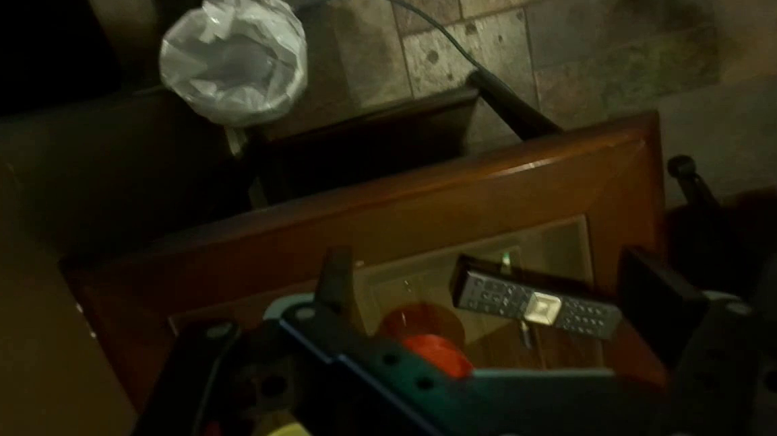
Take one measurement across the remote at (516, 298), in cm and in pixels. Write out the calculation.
Physical size ~ 18.8 cm
Edge pixels: (453, 280), (615, 327)
Size in the image = sqrt((615 - 453)**2 + (327 - 280)**2) = 169 px
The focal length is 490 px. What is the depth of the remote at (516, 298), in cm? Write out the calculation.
Distance from the camera = focal length * physical size / size in the image = 490 * 18.8 / 169 = 54.5 cm
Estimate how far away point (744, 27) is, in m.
1.192
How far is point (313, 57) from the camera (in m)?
1.161
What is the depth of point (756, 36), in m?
1.200
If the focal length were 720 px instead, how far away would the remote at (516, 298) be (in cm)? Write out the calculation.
Distance from the camera = focal length * physical size / size in the image = 720 * 18.8 / 169 = 80.1 cm
